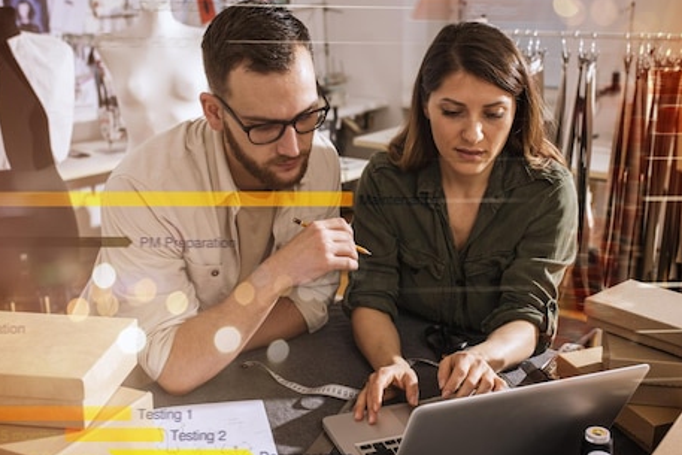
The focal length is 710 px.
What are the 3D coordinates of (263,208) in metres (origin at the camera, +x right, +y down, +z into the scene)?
(-0.11, -0.03, 1.04)

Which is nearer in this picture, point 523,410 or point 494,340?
point 523,410

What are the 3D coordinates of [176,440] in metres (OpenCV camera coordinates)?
(-0.19, 0.25, 0.82)

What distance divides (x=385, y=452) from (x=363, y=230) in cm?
42

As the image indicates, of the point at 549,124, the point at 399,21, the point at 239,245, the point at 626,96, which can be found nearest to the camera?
the point at 399,21

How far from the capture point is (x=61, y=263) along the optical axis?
3.05ft

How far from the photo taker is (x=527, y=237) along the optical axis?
1.16 m

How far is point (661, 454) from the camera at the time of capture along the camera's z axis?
28.1 inches

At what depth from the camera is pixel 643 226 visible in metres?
1.42

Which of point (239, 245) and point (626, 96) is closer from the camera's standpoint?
point (239, 245)

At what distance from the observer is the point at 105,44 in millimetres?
829

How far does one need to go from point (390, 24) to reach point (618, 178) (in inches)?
40.0

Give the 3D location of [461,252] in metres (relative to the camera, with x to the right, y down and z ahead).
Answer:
(0.20, 0.04, 1.18)

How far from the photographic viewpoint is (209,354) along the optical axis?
949 millimetres

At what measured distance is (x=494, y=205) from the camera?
1.19 metres

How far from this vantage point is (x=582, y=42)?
1435 millimetres

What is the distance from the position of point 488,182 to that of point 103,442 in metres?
0.76

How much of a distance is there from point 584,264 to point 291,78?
86cm

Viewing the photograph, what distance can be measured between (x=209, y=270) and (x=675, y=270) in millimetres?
843

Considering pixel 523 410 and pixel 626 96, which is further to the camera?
pixel 626 96

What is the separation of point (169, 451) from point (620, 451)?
53 centimetres

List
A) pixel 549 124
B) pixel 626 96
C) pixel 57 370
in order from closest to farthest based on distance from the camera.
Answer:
1. pixel 57 370
2. pixel 549 124
3. pixel 626 96

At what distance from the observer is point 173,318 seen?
99 centimetres
